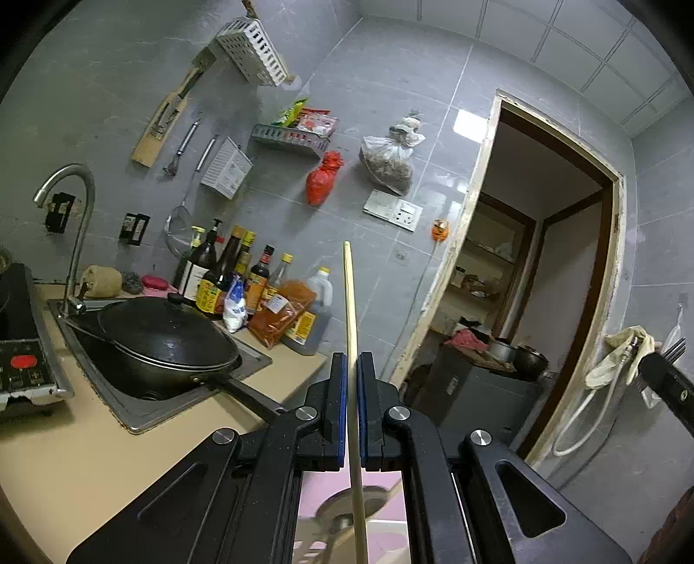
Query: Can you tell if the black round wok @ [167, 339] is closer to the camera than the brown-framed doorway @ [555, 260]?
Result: yes
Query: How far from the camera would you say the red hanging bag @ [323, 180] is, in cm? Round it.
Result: 77 centimeters
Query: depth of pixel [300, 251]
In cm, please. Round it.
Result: 85 centimeters
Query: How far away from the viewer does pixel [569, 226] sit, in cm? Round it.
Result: 132 centimeters
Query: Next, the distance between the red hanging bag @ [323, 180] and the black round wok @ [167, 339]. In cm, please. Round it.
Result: 62 centimeters
